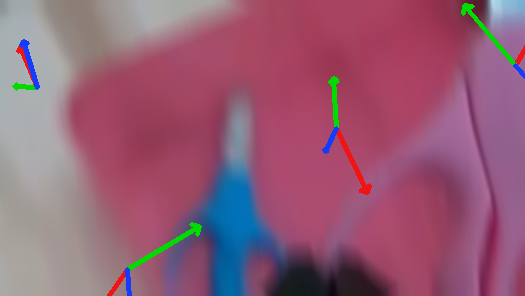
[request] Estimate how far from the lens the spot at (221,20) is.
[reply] 26.7cm.
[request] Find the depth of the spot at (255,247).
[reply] 29.6cm.
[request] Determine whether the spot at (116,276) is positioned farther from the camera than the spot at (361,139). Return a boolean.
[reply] False
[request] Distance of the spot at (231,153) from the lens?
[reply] 30.8cm.
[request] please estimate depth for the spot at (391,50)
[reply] 36.4cm.
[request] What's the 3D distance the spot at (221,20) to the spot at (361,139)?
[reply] 10.9cm.
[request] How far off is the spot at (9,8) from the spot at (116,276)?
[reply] 14.4cm.
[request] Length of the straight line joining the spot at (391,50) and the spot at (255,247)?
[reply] 14.3cm.
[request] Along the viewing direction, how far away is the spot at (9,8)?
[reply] 31.9cm.
